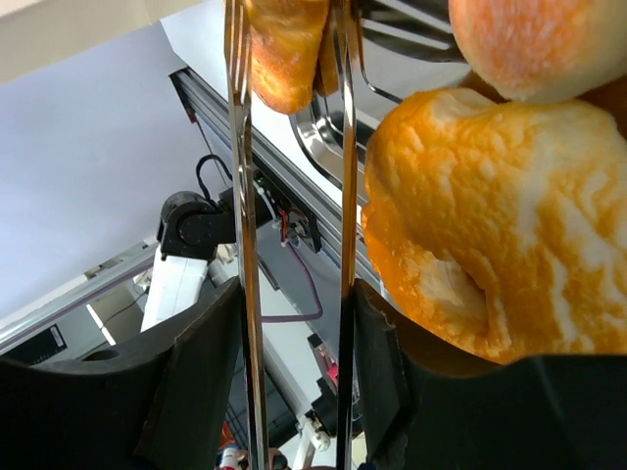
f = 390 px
If you rotated this photo by 180 degrees, would the glossy orange loaf at pixel (x=495, y=212) be the lower of the two, compared with the pastry at pixel (x=543, y=51)?
no
With 12 o'clock as straight ahead, which is closer to the direction of the glossy orange loaf at pixel (x=495, y=212) for a viewer in front of the camera looking back at it: 9 o'clock or 3 o'clock?
9 o'clock
If a ripple spread out evenly in all directions from the camera, which object would it pass first, the glossy orange loaf at pixel (x=495, y=212) or the pastry at pixel (x=543, y=51)?
the pastry
Which direction, left or right, do you sweep the pastry at pixel (x=543, y=51) to get it farther from the gripper, as the camera sees it?
right
